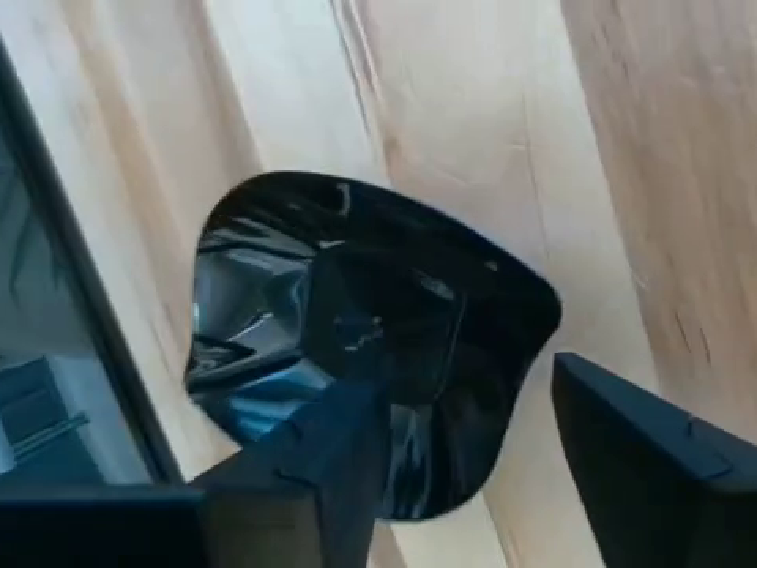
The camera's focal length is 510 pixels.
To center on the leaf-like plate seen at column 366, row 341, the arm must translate left.
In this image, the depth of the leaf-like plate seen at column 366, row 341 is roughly 0.114m.
